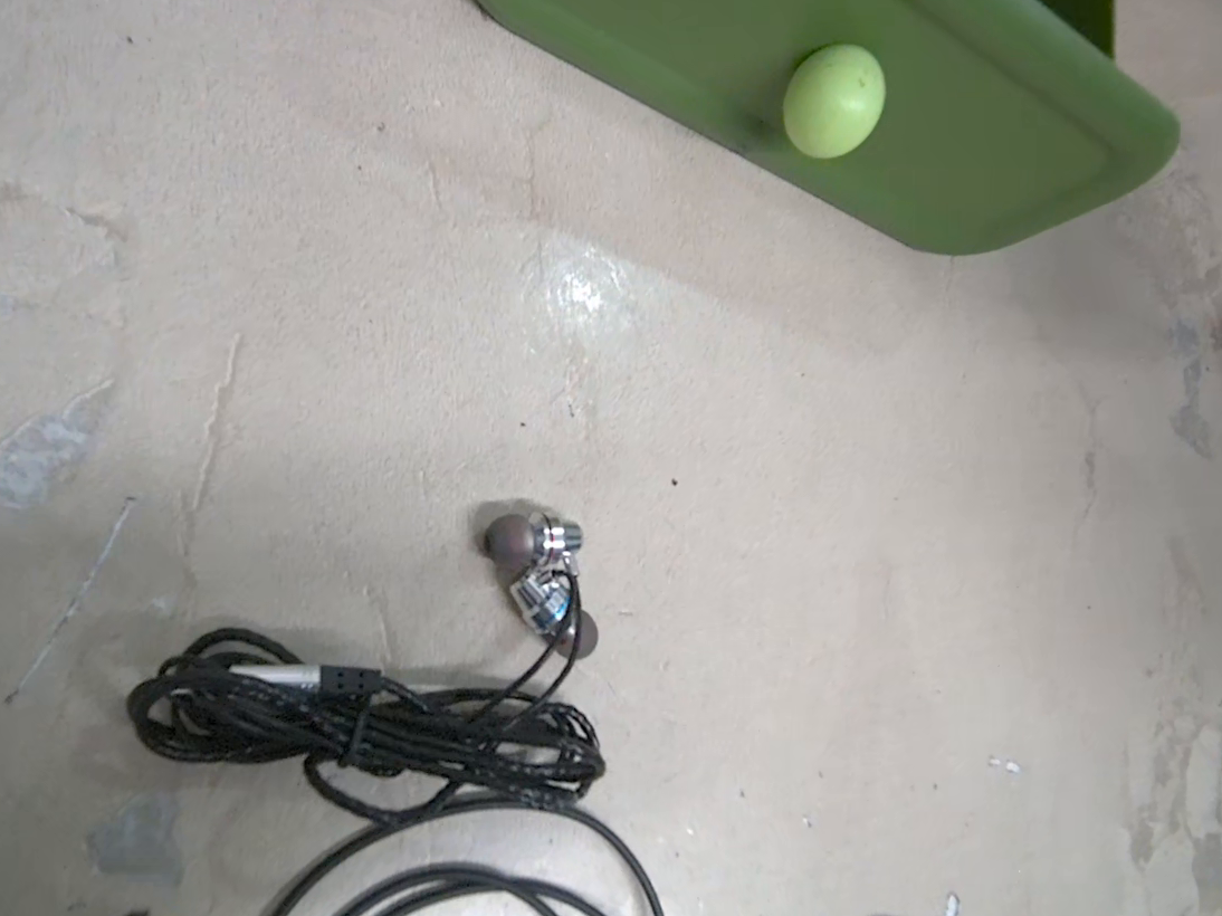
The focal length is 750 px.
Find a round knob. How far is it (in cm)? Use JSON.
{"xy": [834, 94], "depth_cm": 18.2}
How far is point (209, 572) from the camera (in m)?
0.149
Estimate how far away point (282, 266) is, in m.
0.163
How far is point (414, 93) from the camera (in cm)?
18.2
